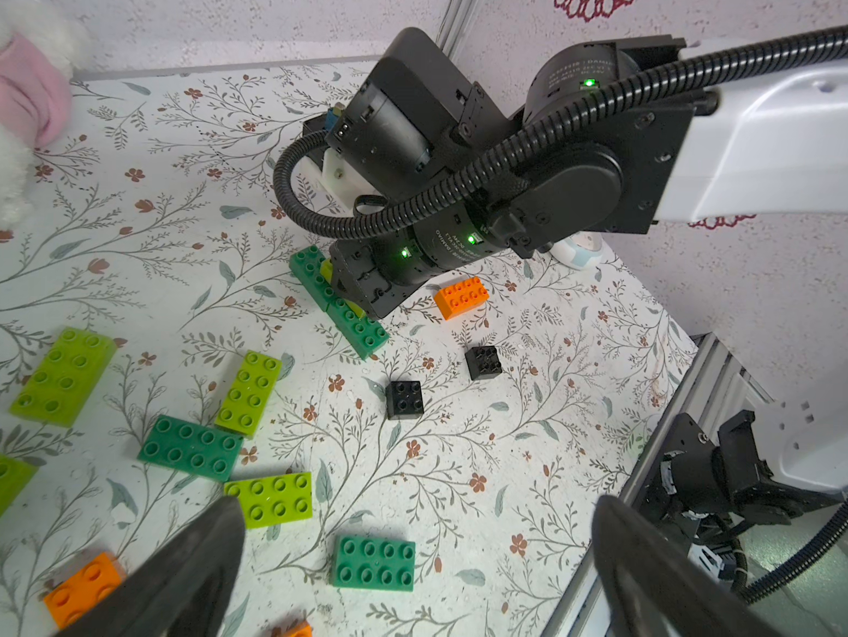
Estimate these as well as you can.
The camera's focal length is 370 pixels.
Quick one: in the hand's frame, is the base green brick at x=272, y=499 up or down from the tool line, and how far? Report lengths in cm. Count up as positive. -16.5
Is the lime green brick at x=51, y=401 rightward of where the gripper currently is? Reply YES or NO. NO
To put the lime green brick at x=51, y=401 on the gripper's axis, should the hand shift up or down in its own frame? down
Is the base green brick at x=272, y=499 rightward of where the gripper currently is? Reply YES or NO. NO
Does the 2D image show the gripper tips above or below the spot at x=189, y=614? above
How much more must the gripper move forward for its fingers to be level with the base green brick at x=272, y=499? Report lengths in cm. 12.7
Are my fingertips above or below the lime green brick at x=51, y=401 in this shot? below
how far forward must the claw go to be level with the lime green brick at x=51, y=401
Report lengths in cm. 14.1
